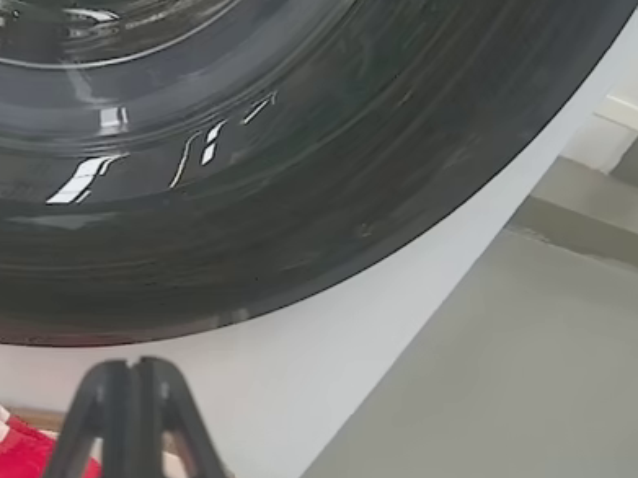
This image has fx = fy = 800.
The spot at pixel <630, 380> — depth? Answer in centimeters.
roughly 116.5 cm
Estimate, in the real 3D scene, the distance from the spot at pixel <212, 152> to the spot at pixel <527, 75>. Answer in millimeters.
roughly 134 mm
